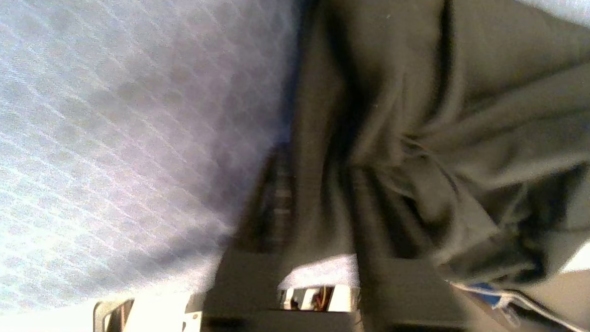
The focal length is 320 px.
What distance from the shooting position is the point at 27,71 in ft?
0.300

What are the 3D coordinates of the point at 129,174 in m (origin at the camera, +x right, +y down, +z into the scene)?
(-0.063, 0.003, 0.121)

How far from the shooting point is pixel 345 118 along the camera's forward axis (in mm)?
133

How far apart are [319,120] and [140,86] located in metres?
0.066

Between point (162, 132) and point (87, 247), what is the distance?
0.186 feet

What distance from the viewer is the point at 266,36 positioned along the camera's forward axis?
0.396ft

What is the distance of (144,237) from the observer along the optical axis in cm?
13.5

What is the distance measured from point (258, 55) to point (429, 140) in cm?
9.1

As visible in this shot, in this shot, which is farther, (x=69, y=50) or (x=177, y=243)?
(x=177, y=243)

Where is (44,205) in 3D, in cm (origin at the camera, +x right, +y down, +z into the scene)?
(-9.0, 1.4, 11.2)

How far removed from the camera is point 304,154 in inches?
4.97

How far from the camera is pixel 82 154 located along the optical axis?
0.110 m

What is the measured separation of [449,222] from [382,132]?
0.063 meters

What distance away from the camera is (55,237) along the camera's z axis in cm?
11.9

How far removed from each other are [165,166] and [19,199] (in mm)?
49

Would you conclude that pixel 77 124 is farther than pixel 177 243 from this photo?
No

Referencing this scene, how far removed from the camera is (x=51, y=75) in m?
0.095

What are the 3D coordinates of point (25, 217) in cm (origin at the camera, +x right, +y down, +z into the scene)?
(-9.6, 1.8, 11.1)

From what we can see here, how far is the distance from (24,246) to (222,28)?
10.8cm

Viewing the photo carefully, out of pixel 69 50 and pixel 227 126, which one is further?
pixel 227 126

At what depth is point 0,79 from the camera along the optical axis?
0.293ft
